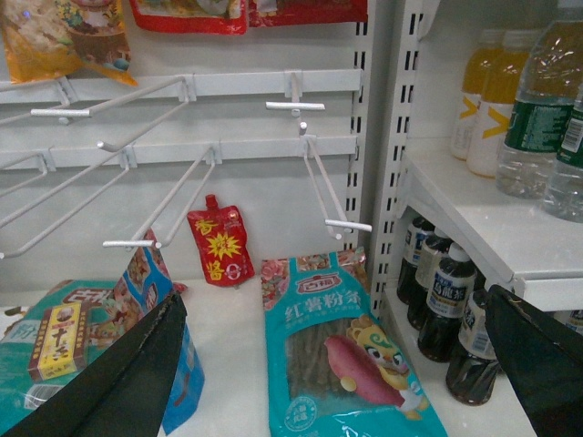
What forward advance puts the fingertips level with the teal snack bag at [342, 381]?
Looks like 22.0 centimetres.

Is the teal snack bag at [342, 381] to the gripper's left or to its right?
My answer: right.

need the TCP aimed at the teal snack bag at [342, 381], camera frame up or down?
I'd say down.

